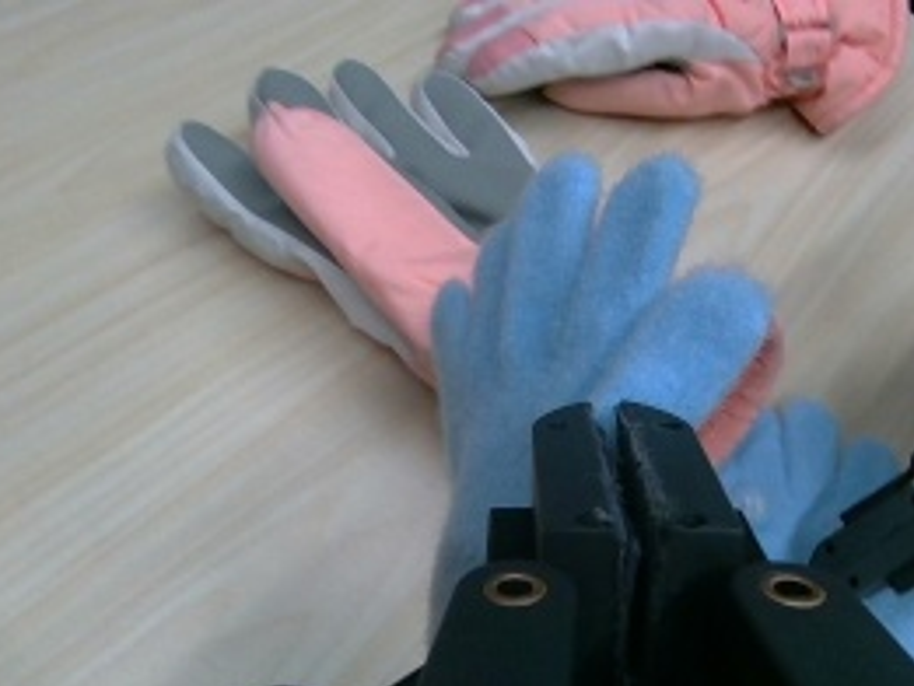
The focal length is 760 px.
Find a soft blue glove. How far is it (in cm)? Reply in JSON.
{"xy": [800, 474], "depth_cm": 24.9}
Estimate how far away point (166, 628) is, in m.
0.203
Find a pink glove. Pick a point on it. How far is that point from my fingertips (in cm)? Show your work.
Where the fingertips would meet: at (604, 470), depth ≈ 11.4 cm
Pink glove: at (677, 61), depth ≈ 31.5 cm
Ahead = object depth - fingertip depth = 31.5 - 11.4 = 20.1 cm
Right of the fingertips ≈ 4.8 cm
Down from the fingertips ≈ -15.7 cm
Distance = sqrt(ahead^2 + right^2 + down^2) = sqrt(20.1^2 + 4.8^2 + (-15.7)^2) = 26.0 cm
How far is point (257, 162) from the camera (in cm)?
23.5
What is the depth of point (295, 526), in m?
0.222
